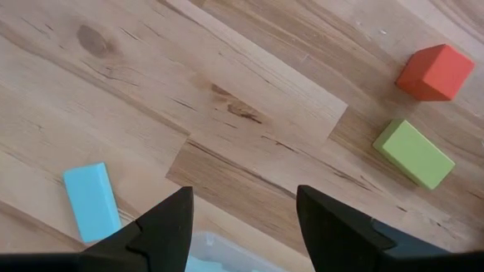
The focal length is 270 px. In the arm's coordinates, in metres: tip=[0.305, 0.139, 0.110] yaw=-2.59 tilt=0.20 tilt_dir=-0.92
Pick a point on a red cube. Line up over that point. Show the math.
Red cube: at (436, 71)
Spot straight below the gripper: (238, 149)
Gap right in the picture ≈ 0.143 m
Gap up in the picture ≈ 0.062 m
Picture right, in the arm's axes = (cos(yaw), sin(yaw)) = (cos(-2.59), sin(-2.59)) = (-0.852, -0.524)
Picture up, in the arm's axes = (-sin(yaw), cos(yaw)) = (0.524, -0.852)
Move = gap right × picture right + gap up × picture up = 0.143 × (-0.852, -0.524) + 0.062 × (0.524, -0.852) = (-0.089, -0.128) m
New position = tip + move = (0.305, 0.139) + (-0.089, -0.128) = (0.216, 0.011) m
Length of the move = √((-0.089)² + (-0.128)²) = 0.156 m
Lined up to begin with (within 0.02 m)? 0.156 ≥ 0.02, so no
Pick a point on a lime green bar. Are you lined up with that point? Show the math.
Lime green bar: at (415, 153)
Spot straight below the gripper: (238, 149)
Gap right in the picture ≈ 0.145 m
Gap up in the picture ≈ -0.001 m
Picture right, in the arm's axes = (cos(yaw), sin(yaw)) = (cos(-2.59), sin(-2.59)) = (-0.852, -0.524)
Picture up, in the arm's axes = (-sin(yaw), cos(yaw)) = (0.524, -0.852)
Move = gap right × picture right + gap up × picture up = 0.145 × (-0.852, -0.524) + (-0.001) × (0.524, -0.852) = (-0.124, -0.075) m
New position = tip + move = (0.305, 0.139) + (-0.124, -0.075) = (0.181, 0.064) m
Length of the move = √((-0.124)² + (-0.075)²) = 0.145 m
Lined up (within 0.02 m)? 0.145 ≥ 0.02, so no
